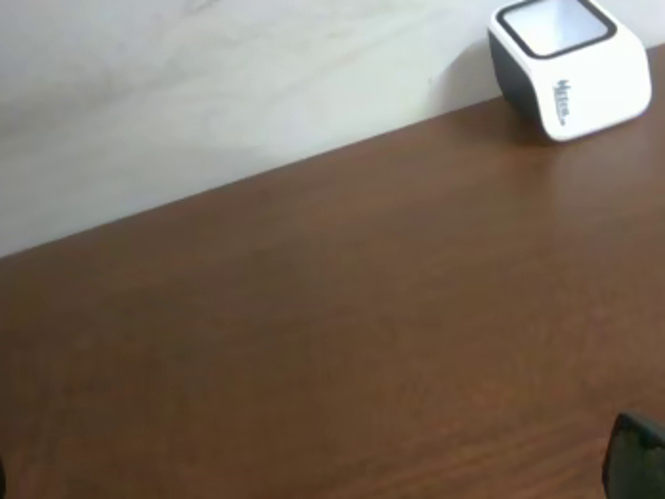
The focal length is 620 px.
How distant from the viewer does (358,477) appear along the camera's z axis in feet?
0.968

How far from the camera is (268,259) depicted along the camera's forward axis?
0.485 metres

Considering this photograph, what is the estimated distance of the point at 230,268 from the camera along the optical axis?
48.8 centimetres

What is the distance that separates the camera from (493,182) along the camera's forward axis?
48.2cm

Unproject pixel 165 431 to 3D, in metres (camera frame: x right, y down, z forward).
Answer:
(-0.097, 0.105, 0.357)

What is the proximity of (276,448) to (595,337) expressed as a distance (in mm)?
174

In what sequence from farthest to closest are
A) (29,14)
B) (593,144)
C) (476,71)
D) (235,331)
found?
1. (476,71)
2. (29,14)
3. (593,144)
4. (235,331)

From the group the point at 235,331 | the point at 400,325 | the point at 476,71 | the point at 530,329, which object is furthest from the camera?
the point at 476,71

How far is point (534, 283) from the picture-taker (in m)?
0.372

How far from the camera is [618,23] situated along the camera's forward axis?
1.607 feet

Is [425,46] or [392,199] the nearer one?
[392,199]

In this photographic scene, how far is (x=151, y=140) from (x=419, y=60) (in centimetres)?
27.5

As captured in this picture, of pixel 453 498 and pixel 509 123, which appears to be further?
pixel 509 123

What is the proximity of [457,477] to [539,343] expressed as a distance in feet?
0.298

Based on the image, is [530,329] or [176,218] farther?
[176,218]

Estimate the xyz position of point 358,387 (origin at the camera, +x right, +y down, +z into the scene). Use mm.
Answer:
(14, 75, 344)

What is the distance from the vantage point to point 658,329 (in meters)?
0.317

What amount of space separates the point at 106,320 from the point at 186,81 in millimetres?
243

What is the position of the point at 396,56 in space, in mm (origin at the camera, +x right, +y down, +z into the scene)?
(61, -185, 592)

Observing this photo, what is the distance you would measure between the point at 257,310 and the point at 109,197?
292 millimetres

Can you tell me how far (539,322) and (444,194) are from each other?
16.8 centimetres

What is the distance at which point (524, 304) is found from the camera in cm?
36.1

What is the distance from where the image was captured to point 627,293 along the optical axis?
345 mm
